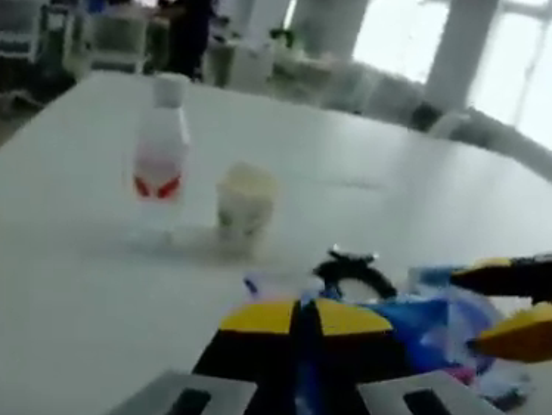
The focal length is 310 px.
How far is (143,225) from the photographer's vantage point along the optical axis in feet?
1.06

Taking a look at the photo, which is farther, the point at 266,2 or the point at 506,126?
the point at 266,2

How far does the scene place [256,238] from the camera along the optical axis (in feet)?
1.12

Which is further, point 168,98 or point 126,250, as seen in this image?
point 126,250

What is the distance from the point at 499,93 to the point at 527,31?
2.167 ft

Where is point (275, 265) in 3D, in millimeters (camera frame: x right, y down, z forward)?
(-1, 65, 349)

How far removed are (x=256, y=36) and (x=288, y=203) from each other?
5419 mm

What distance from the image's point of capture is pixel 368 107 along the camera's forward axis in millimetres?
2429

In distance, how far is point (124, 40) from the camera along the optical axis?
1.89 meters

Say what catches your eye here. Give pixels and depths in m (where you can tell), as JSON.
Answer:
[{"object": "bottle", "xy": [160, 175], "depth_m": 0.276}, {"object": "blue package", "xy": [416, 337]}]

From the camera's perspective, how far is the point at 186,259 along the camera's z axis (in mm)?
321

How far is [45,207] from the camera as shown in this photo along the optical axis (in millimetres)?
306

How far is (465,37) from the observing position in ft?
7.68

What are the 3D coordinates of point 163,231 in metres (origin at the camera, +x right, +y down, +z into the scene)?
(-0.126, 0.029, 0.335)

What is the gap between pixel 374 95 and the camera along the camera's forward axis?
2393 millimetres

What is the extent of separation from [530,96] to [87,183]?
2.87 metres

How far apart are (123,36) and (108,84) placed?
1.56 m

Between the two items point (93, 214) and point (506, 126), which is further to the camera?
point (506, 126)
